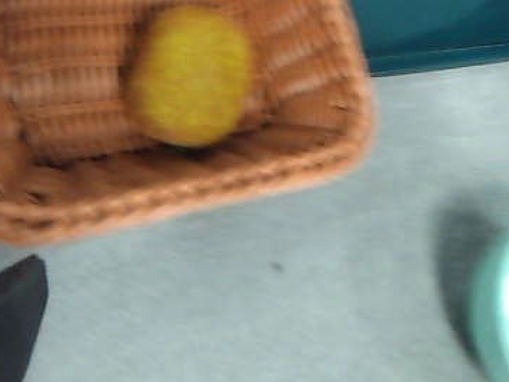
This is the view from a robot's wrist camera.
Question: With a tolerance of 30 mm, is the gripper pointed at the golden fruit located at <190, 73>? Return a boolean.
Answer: False

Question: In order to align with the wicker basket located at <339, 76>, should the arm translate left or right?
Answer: I'm going with right.

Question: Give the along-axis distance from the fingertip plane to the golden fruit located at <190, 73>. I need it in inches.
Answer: Estimated 7.2 in.

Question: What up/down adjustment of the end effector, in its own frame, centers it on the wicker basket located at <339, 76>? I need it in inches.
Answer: Go 1.0 in down.

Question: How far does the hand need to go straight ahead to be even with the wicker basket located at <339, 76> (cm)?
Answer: That'd be 21.0 cm.

